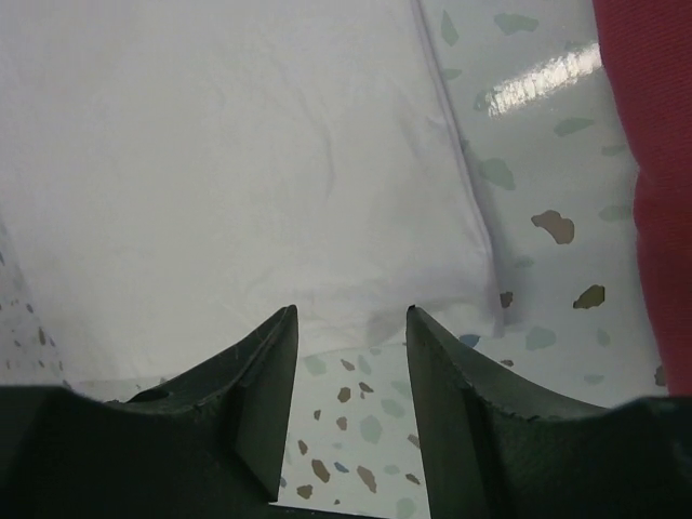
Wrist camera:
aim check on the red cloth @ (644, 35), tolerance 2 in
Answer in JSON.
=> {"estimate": false}
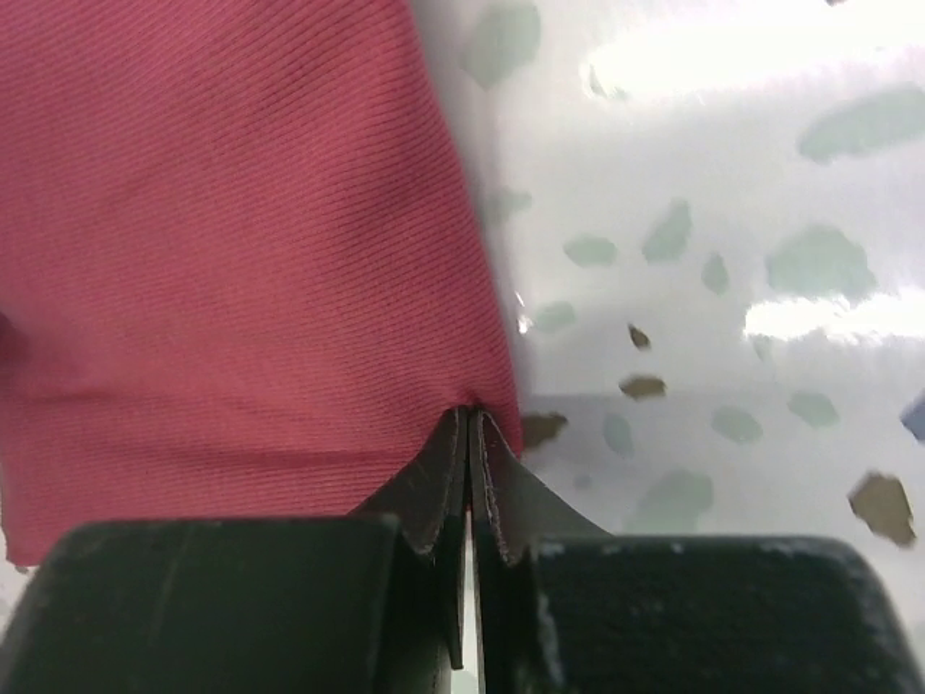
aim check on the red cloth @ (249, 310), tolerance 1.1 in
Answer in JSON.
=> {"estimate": false}
